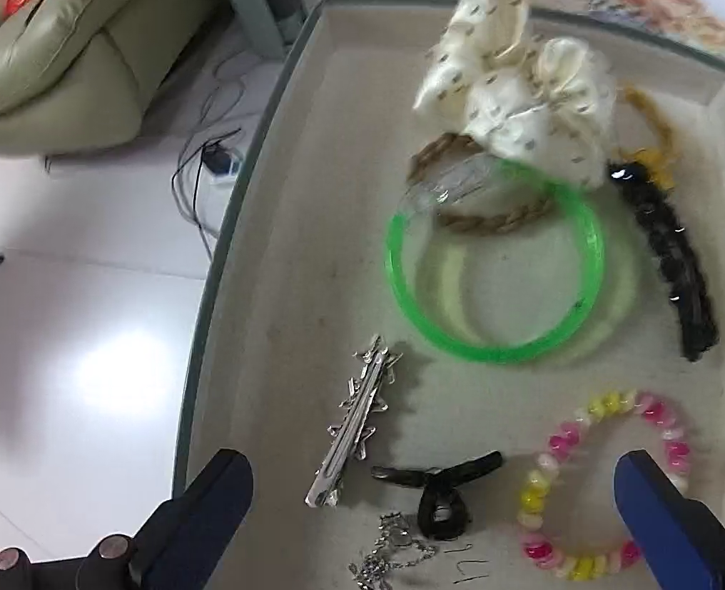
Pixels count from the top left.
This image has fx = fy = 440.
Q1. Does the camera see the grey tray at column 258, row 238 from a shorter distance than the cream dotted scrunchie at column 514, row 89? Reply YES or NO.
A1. NO

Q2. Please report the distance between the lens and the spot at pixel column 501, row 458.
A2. about 132 mm

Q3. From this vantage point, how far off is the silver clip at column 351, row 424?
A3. about 147 mm

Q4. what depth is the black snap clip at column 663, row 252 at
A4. about 130 mm

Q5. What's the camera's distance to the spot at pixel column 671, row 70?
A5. about 157 mm

